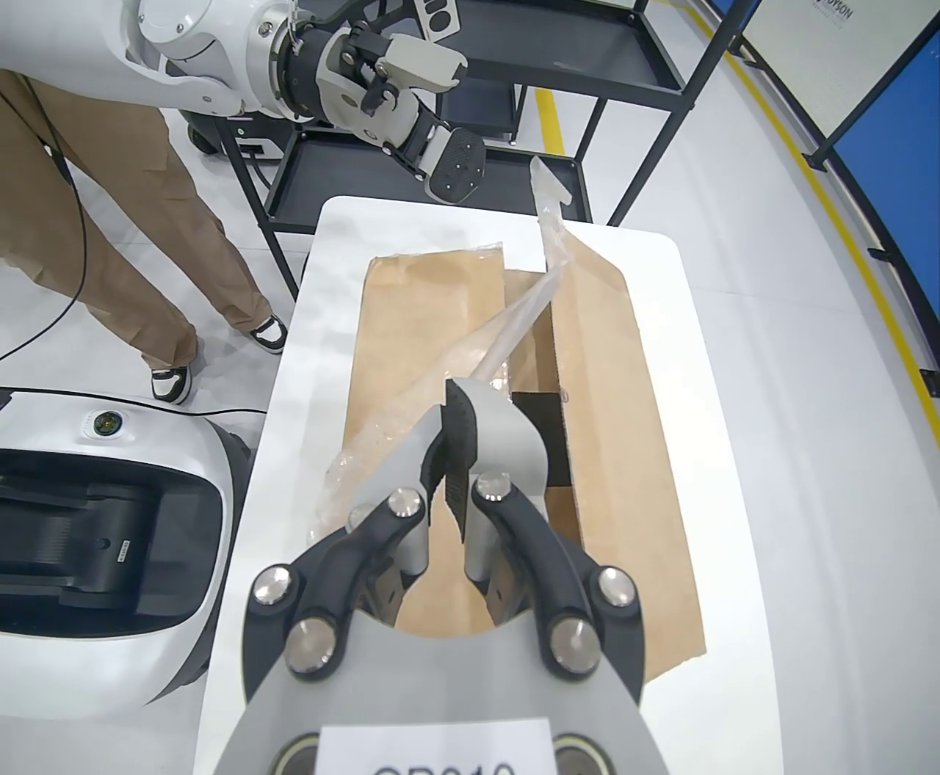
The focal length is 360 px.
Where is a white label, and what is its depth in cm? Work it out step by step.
Pixel: (432, 749)
Endpoints: (318, 746), (552, 746)
Size in the image = 552 - 318 = 234 px
Actual size ~ 3.4 cm
Depth = focal length * actual size / size in the image = 360 * 3.4 / 234 = 5.2 cm
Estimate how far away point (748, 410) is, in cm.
118.3
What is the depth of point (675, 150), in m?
1.643
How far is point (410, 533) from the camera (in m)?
0.079
